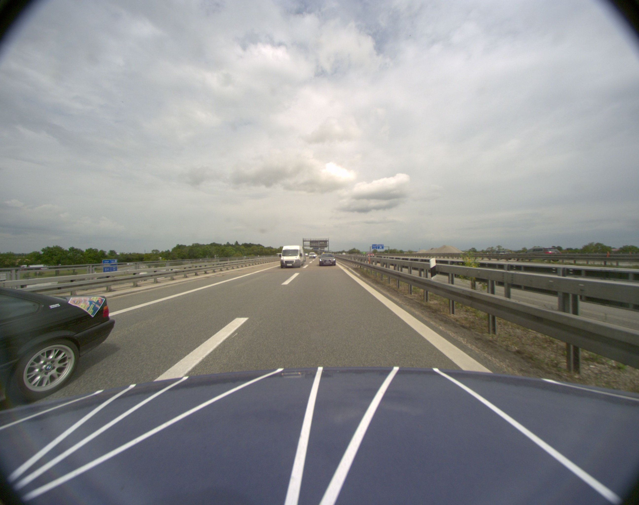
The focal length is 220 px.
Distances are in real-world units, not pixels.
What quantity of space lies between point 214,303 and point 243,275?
10.1m

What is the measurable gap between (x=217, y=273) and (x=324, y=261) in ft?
41.2

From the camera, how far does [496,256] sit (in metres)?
27.0

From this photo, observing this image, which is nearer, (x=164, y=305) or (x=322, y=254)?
(x=164, y=305)

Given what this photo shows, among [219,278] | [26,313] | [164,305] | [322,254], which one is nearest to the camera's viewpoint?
[26,313]

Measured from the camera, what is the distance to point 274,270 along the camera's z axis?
21.7 metres

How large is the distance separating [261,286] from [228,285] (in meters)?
2.08

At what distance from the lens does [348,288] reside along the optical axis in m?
9.31

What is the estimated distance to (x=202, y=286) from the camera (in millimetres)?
11976

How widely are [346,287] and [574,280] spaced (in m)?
6.66

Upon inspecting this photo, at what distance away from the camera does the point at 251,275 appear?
17.2m

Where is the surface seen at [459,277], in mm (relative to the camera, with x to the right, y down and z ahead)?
(2898, 468, 4687)

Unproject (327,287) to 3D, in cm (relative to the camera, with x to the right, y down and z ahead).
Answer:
(30, 141, 962)

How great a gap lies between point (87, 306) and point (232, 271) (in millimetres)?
18301

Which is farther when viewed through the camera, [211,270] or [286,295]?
[211,270]

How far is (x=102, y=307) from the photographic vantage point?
3.30 metres

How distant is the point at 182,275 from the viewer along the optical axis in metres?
14.0

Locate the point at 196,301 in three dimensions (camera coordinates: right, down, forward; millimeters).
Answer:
(-4477, 1667, 8052)

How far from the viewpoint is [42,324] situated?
8.37ft

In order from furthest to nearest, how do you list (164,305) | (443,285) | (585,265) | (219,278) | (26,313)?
(585,265) → (219,278) → (443,285) → (164,305) → (26,313)

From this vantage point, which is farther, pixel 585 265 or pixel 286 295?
pixel 585 265

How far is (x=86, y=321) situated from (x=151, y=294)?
8.13 meters

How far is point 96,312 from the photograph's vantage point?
322cm
